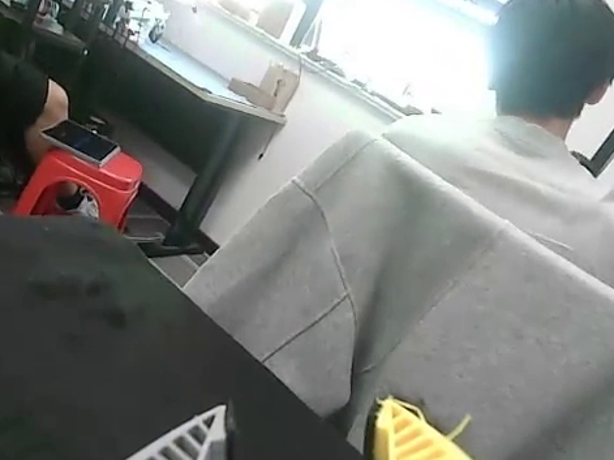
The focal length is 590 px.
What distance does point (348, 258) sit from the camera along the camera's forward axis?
638 mm

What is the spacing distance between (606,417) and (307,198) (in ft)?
1.19

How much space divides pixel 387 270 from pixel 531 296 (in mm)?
139

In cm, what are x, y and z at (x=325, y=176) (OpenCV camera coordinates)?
(1.9, -5.7, 64.1)

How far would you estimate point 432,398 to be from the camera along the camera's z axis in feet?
1.97

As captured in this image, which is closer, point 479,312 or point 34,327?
point 34,327

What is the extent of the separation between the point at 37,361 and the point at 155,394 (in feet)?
0.29

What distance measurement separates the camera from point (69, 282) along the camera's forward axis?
0.49 metres

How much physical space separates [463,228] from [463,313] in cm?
8.4

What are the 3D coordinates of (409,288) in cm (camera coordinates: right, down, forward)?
(10.6, 6.1, 62.0)

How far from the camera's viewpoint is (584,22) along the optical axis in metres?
0.79

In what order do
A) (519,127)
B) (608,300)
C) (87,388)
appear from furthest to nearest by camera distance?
(519,127), (608,300), (87,388)

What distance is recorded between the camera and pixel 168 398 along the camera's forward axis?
43.6 cm

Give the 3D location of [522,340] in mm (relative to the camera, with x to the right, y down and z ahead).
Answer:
(206, 106, 582)

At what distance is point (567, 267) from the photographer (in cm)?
57.5

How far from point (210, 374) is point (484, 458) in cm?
29.2

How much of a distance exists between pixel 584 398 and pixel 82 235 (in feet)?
1.66

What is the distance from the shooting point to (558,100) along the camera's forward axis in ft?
2.66

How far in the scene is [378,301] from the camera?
63.7 centimetres

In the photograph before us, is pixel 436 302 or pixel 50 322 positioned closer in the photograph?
pixel 50 322

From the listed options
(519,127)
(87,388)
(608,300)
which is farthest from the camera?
(519,127)

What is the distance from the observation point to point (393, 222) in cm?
62.4

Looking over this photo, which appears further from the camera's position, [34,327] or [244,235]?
[244,235]
